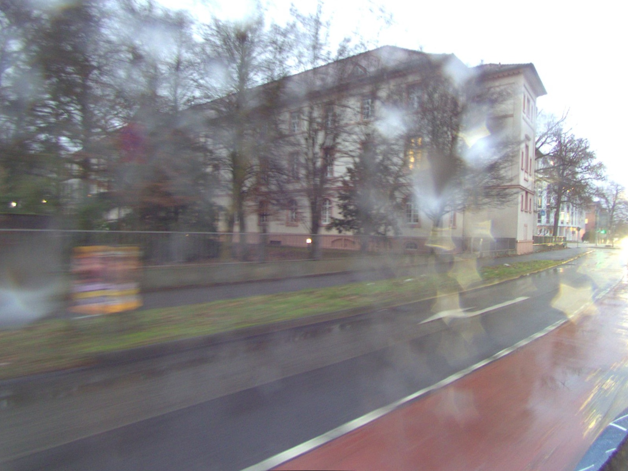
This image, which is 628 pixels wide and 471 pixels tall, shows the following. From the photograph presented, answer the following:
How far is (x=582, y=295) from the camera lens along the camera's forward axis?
33.4 feet

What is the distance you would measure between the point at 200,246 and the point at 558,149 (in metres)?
28.1

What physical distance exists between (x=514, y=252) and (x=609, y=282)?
14166 millimetres

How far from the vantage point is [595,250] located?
41466 millimetres

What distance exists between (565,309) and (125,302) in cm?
900

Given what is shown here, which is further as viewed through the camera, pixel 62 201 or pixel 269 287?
pixel 62 201

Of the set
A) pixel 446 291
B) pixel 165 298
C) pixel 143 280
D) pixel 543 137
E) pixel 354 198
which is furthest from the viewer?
pixel 543 137

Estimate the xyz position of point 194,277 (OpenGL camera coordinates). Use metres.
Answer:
(-2.98, -1.00, -9.66)

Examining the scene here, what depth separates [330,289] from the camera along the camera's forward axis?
9.51 meters

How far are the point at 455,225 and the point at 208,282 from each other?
880 inches

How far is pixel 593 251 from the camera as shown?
3899 cm

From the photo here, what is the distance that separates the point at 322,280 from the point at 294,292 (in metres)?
2.49

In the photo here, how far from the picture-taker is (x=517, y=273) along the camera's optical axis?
14702mm

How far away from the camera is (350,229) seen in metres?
25.6

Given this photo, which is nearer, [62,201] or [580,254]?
[62,201]

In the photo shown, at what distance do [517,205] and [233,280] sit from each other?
946 inches

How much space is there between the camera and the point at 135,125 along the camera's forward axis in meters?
5.45

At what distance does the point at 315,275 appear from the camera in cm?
1214

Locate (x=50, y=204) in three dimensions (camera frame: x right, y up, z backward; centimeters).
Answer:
(-782, 89, -1144)

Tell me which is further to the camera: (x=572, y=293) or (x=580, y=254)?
(x=580, y=254)

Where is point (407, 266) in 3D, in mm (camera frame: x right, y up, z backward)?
(3761, -1216, -15768)

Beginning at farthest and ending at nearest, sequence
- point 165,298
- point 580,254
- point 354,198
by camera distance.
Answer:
point 580,254, point 354,198, point 165,298

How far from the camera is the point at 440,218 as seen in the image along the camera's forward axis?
2151 centimetres
